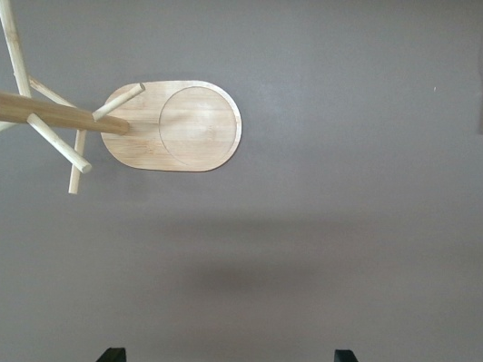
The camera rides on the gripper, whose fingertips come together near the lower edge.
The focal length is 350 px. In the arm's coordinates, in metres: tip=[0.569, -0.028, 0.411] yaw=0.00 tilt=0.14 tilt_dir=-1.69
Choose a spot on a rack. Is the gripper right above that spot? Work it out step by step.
Rack: pixel (179, 125)
Going straight down, the gripper lands at: (252, 201)
Offset right in the image: about -0.108 m
Offset up in the image: about 0.120 m
Image right, in the arm's axes = (cos(yaw), sin(yaw)) = (cos(0.00), sin(0.00)) = (1.000, 0.000)
Image up, in the arm's axes = (-sin(yaw), cos(yaw)) = (0.000, 1.000)
Move = offset right * image right + offset up * image up = -0.108 * (1.000, 0.000) + 0.120 * (0.000, 1.000) = (-0.108, 0.120) m
New position = tip + move = (0.569, -0.028) + (-0.108, 0.120) = (0.461, 0.092) m
Distance to move = sqrt((-0.108)^2 + 0.120^2) = 0.161 m
Lined up (within 0.02 m)? 0.161 >= 0.02, so no
